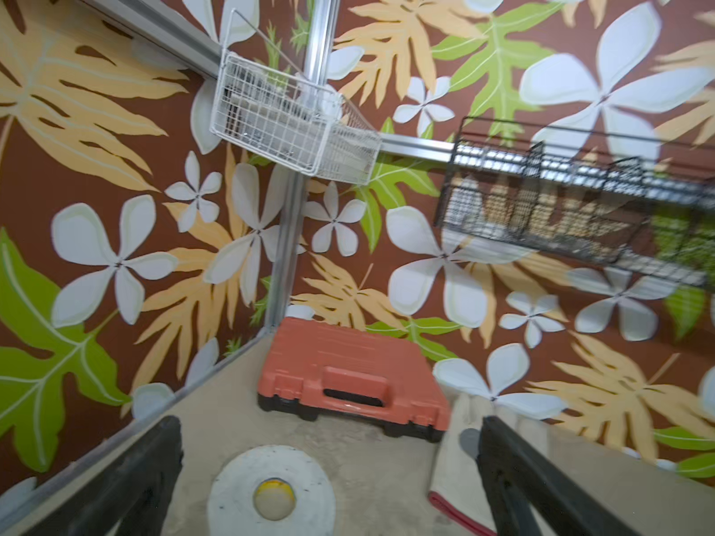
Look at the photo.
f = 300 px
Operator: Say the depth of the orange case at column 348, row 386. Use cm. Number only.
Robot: 42.6
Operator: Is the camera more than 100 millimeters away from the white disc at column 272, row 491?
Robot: yes
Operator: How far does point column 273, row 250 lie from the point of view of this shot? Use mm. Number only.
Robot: 620
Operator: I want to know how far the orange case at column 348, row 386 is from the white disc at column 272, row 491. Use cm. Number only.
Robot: 15.8
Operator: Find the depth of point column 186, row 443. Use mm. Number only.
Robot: 322
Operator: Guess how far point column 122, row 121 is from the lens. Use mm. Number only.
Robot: 263
